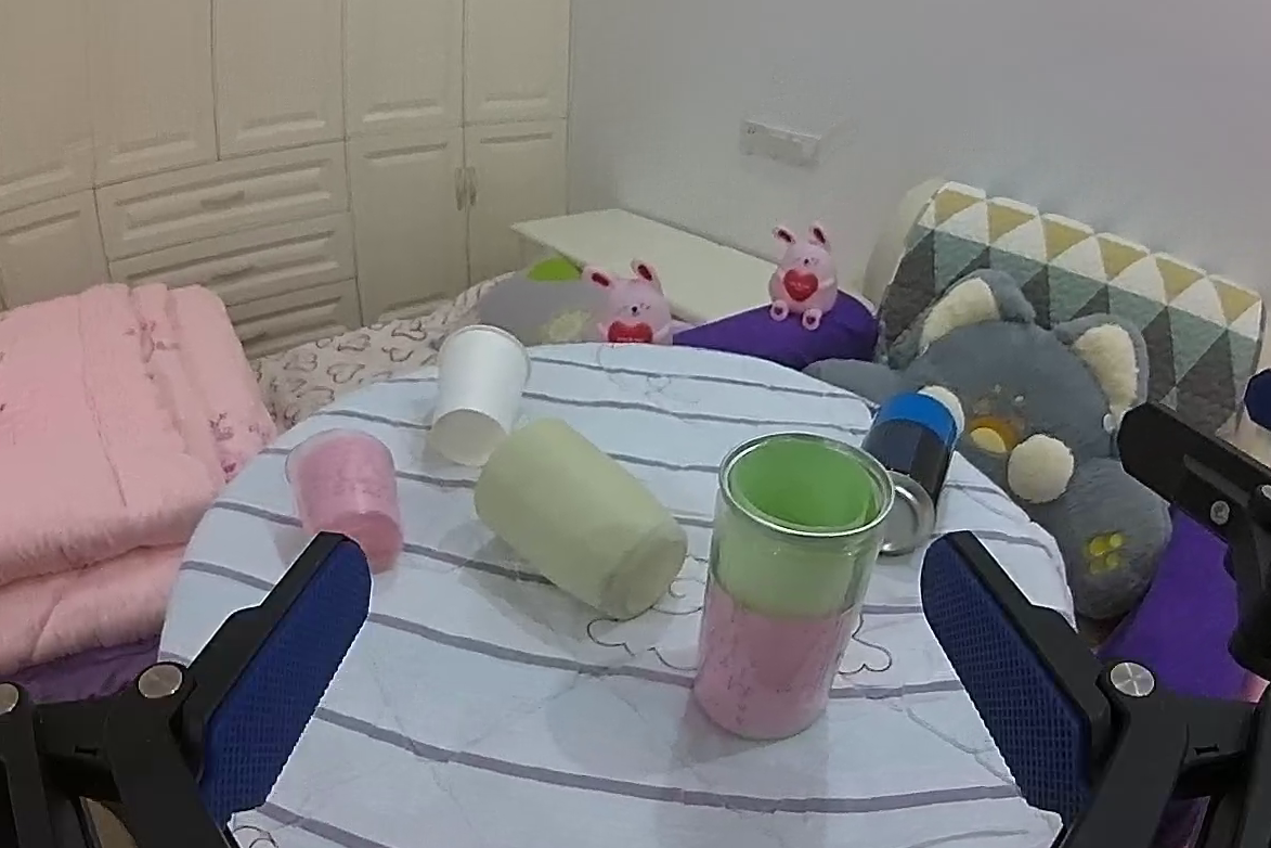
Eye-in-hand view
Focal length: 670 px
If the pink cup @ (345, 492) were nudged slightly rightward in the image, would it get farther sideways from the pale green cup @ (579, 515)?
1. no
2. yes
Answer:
1
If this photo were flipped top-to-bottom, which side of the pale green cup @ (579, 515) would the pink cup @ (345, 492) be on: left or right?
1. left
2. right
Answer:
1
